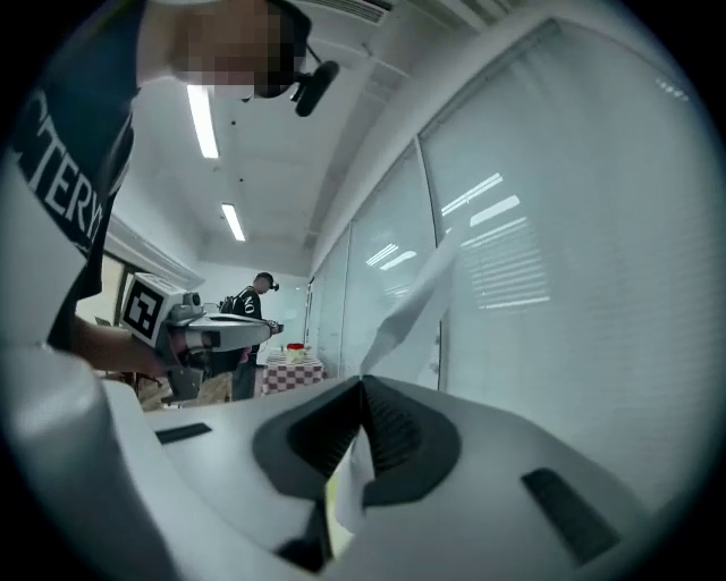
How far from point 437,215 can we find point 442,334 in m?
0.516

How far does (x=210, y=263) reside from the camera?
11.283 feet

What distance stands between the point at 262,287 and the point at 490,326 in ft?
6.512

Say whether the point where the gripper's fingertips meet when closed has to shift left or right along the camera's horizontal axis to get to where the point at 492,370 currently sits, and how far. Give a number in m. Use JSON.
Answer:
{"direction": "right", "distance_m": 0.381}

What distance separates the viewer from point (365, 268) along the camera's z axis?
132.5cm

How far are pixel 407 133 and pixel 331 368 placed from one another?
2.210 meters

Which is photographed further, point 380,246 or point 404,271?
point 380,246

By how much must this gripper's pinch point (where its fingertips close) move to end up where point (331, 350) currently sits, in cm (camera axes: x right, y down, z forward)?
(-34.4, 61.7, 169.3)

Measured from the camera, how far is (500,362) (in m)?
0.386

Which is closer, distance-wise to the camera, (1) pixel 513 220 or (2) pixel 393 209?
(1) pixel 513 220

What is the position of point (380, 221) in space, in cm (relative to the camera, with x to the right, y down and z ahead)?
(12.3, -49.5, 121.4)

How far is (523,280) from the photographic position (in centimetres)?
36.6

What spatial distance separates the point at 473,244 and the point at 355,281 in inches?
41.41

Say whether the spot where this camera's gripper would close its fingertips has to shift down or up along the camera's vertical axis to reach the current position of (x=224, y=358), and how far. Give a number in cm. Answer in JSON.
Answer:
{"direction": "down", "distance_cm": 2.9}

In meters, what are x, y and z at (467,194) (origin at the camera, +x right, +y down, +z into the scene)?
(0.404, -0.367, 0.558)

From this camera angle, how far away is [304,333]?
4.036 meters

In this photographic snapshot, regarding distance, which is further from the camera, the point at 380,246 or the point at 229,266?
the point at 229,266

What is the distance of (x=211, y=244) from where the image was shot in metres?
3.519

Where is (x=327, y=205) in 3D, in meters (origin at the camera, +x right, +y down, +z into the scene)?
(-0.718, -1.629, 3.135)

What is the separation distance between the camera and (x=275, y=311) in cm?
388.0

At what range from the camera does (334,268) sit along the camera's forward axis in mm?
2249

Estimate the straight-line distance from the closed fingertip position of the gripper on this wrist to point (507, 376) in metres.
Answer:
0.507

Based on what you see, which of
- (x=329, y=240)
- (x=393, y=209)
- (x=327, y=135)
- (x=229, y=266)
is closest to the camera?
(x=393, y=209)

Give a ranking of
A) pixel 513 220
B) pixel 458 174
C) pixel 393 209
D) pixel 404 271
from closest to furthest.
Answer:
pixel 513 220 < pixel 458 174 < pixel 404 271 < pixel 393 209

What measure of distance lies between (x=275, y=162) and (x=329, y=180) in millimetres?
907

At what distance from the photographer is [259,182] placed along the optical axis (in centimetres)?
237.2

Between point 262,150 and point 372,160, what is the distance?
1.659m
